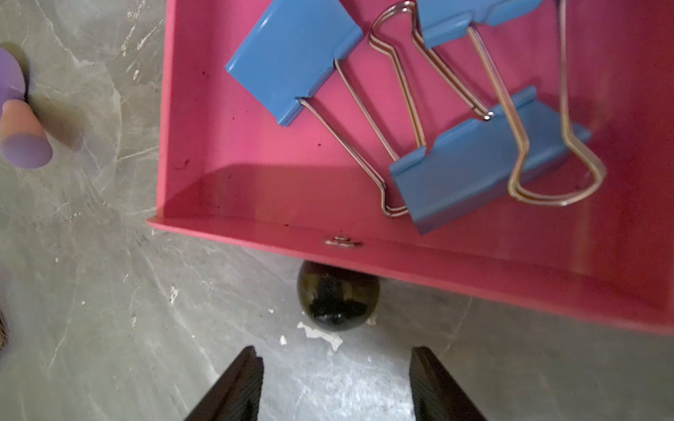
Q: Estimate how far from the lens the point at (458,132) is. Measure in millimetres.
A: 97 millimetres.
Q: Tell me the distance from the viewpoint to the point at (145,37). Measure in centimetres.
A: 19.3 centimetres.
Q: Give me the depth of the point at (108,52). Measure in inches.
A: 8.2 inches.
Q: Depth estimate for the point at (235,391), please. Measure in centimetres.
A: 7.3 centimetres.
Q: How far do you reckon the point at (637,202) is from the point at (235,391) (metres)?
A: 0.125 metres.
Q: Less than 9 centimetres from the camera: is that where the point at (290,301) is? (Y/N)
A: N.
